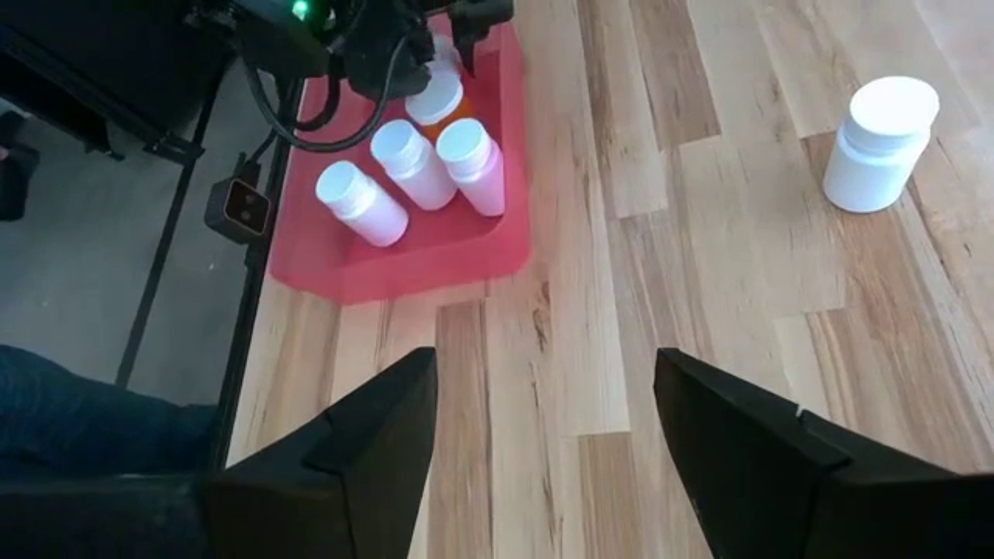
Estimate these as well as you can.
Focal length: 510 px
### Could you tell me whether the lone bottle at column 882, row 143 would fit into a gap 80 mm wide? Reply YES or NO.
YES

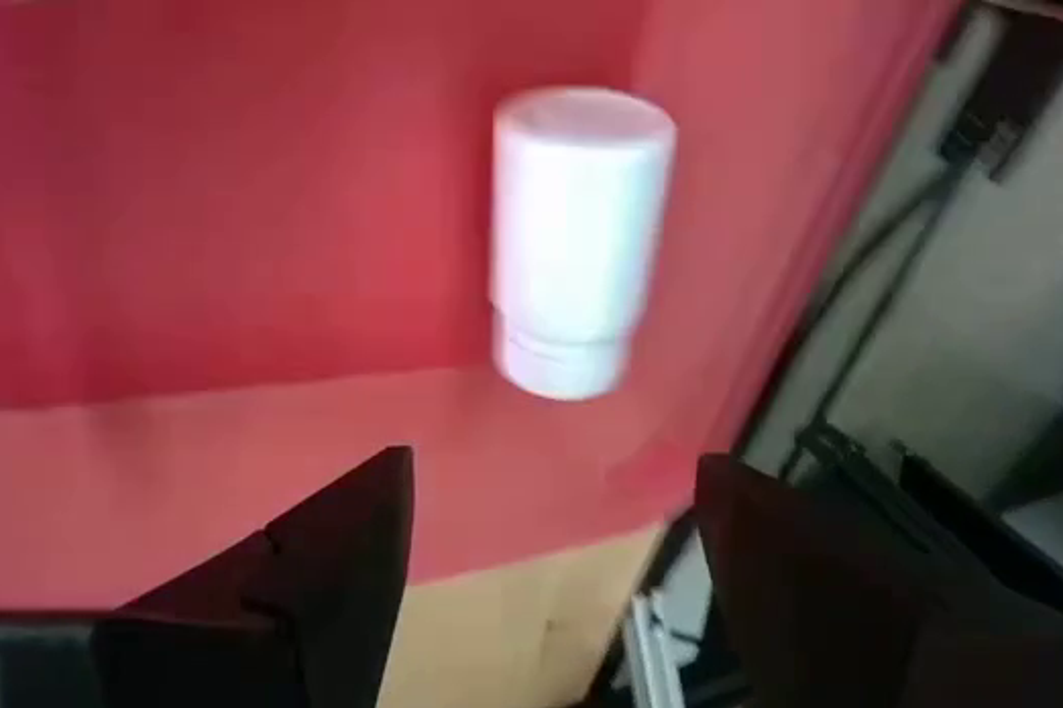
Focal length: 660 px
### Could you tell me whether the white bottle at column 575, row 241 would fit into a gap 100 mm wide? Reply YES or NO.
YES

